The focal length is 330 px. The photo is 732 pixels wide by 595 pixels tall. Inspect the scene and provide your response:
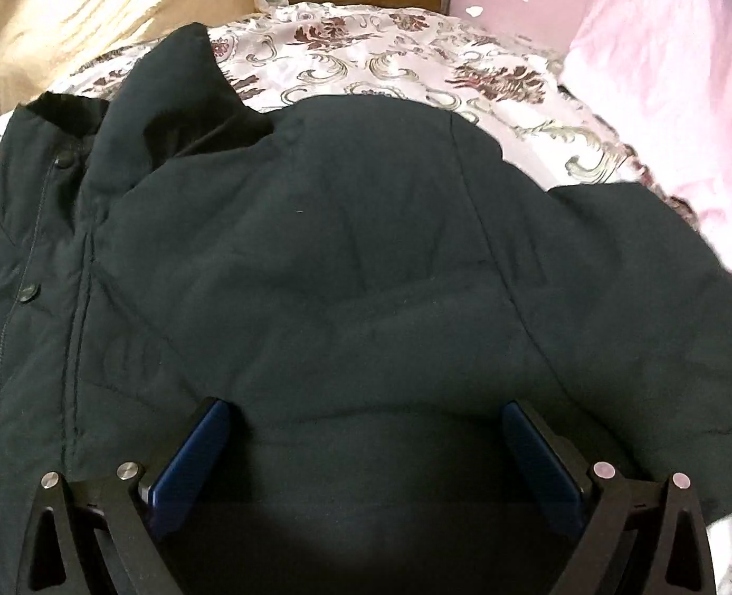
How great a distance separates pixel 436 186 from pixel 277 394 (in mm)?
103

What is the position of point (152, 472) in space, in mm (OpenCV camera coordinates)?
(-54, 43, 60)

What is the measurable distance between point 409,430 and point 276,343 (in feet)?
0.173

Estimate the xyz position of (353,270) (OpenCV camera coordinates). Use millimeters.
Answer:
(-4, -10, 119)

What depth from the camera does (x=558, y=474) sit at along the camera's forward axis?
0.213 feet

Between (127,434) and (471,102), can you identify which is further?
(471,102)

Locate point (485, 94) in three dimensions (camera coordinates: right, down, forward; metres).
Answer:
(0.146, -0.251, 0.326)

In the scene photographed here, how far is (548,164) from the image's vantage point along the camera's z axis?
232 mm

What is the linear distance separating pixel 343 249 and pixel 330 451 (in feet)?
0.232

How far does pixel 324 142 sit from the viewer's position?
0.449 feet

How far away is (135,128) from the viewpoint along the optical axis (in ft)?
0.417

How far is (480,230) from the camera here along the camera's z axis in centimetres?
12.7

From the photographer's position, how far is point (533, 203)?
0.442 feet

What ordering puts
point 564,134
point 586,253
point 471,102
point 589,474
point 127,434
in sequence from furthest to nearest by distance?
point 471,102, point 564,134, point 586,253, point 127,434, point 589,474

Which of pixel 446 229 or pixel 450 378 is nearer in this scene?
pixel 450 378

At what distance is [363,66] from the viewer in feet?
1.084

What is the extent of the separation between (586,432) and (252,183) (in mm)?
172

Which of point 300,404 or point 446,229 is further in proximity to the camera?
point 446,229

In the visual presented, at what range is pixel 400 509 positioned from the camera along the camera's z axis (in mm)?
81

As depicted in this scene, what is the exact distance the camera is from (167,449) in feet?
0.229

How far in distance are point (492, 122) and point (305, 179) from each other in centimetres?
23.9

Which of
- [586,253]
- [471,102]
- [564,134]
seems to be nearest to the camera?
[586,253]

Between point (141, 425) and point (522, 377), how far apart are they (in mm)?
139
